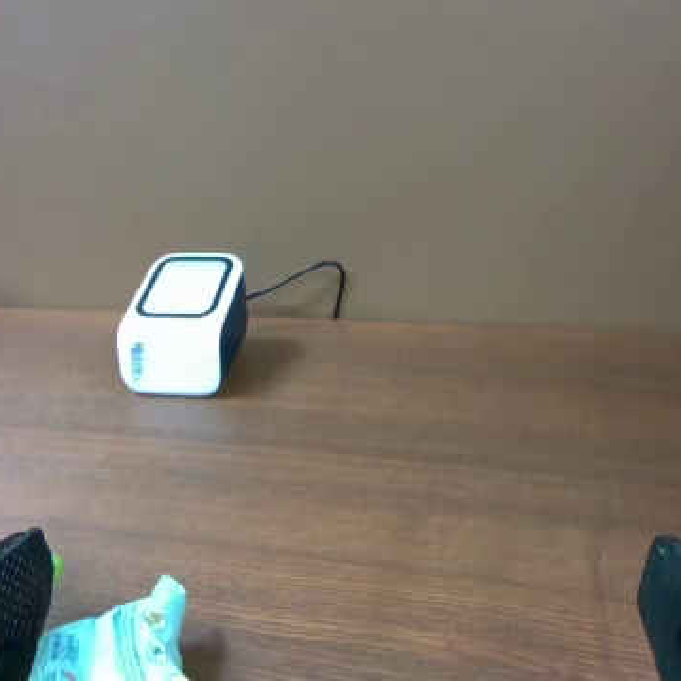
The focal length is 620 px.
Query: Where would the white barcode scanner be in the camera's coordinate system (x right, y down, z forward)? Give x, y, z in millimetres.
Result: (-131, -5, 492)
Query: where is the teal packet relative to the camera? answer as x, y, z in millimetres, using x right, y down, z forward.
Result: (-97, 130, 259)
